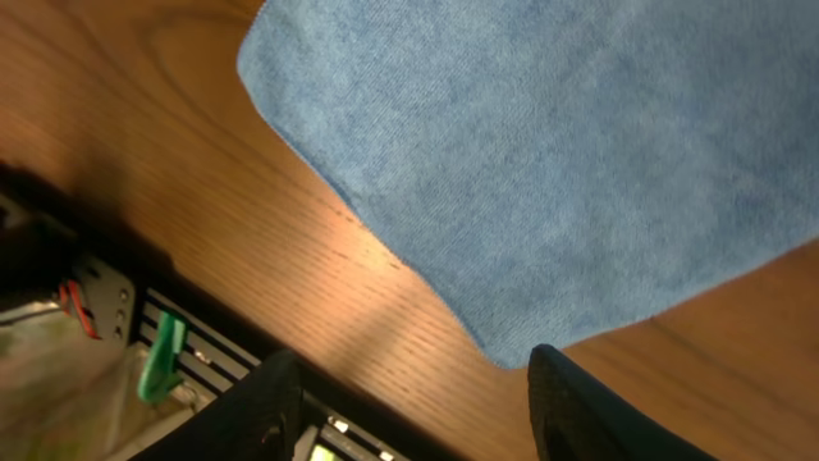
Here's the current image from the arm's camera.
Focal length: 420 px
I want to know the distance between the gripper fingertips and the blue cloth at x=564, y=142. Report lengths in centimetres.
16.1 cm
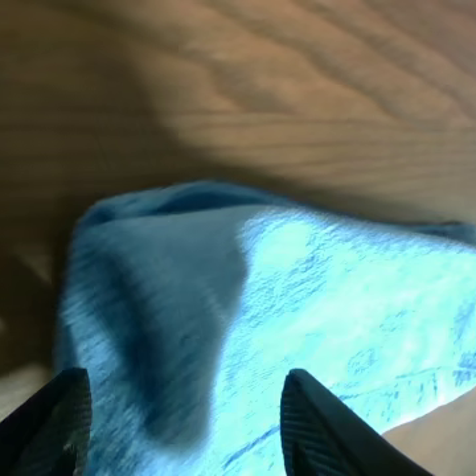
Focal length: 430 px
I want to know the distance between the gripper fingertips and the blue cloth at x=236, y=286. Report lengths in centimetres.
3.0 cm
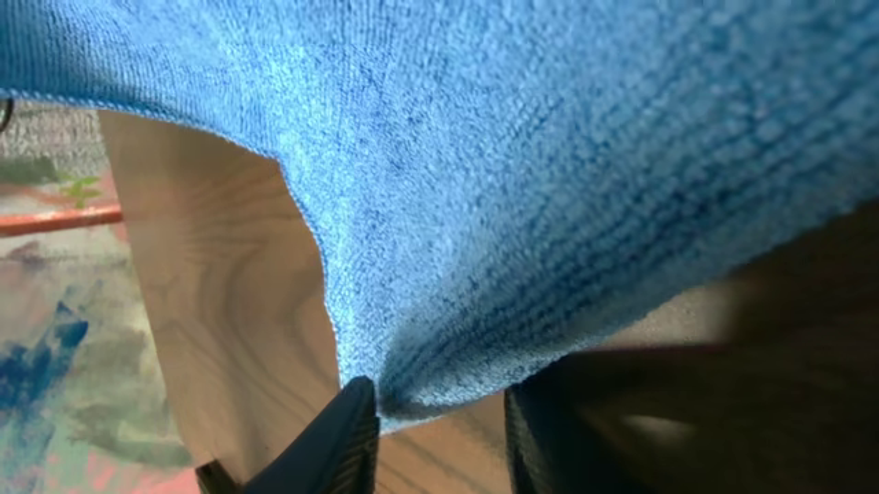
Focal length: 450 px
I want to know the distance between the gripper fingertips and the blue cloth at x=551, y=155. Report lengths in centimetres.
5.8 cm
